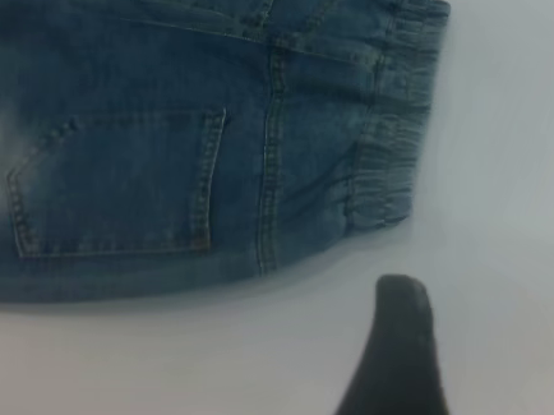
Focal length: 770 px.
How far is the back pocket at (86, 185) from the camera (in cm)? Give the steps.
Real size ≈ 12.4 cm
Edges: (8, 189), (211, 179)
Size in the image = √((211 - 8)² + (189 - 179)²) = 203 px
Depth = focal length × real size / size in the image = 770 × 12.4 / 203 = 47.0 cm
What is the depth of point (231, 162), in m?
0.49
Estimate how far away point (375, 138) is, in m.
0.51
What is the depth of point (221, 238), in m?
0.46
